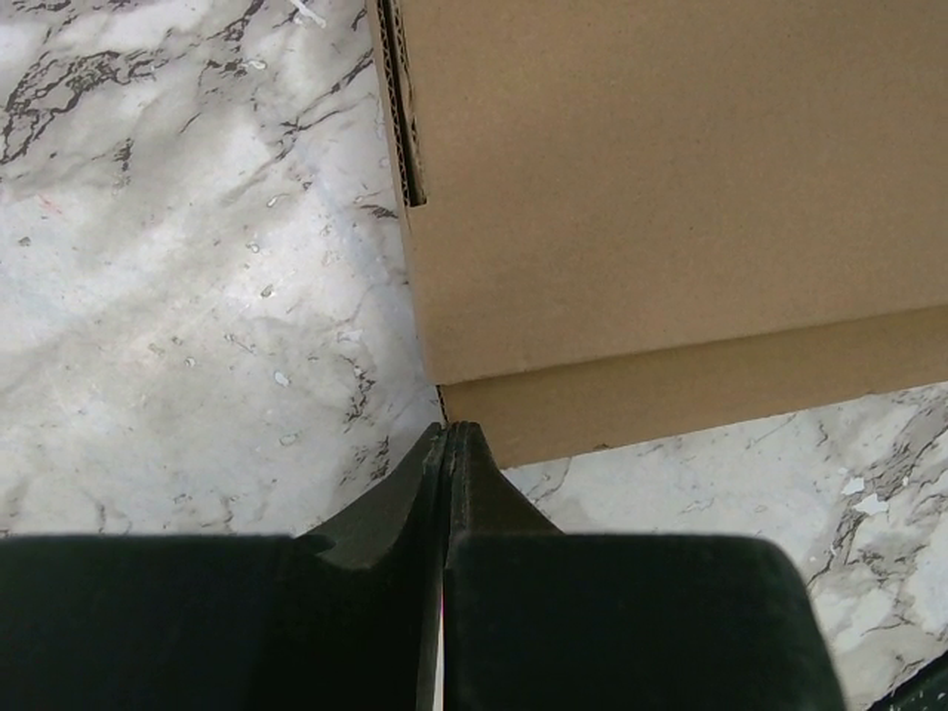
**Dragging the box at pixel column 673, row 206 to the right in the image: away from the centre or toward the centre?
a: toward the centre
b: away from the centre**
b

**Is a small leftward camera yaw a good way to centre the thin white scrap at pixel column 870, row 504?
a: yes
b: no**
b

